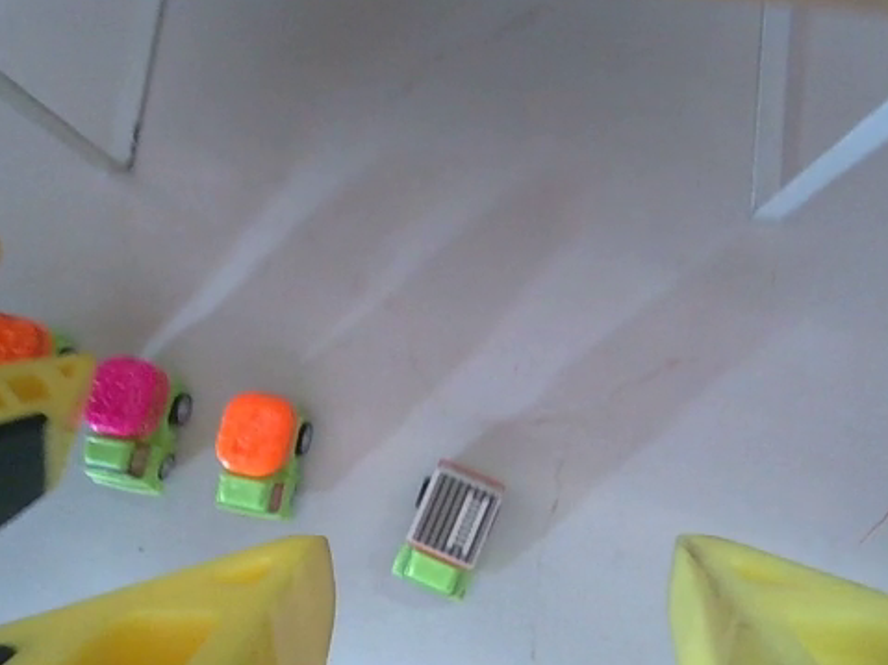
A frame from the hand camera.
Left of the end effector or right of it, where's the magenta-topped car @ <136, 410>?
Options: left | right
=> left
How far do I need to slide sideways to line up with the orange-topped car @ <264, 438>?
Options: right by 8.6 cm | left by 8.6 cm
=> left by 8.6 cm
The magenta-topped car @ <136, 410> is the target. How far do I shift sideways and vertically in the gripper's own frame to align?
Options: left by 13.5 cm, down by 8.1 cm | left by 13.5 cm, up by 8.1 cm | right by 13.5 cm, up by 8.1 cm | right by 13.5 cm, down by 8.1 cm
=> left by 13.5 cm, down by 8.1 cm
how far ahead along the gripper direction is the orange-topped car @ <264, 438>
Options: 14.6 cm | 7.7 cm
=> 14.6 cm
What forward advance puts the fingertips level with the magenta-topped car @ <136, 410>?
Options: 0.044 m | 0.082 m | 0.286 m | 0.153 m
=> 0.153 m
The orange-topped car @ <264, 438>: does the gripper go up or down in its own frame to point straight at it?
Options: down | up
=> down
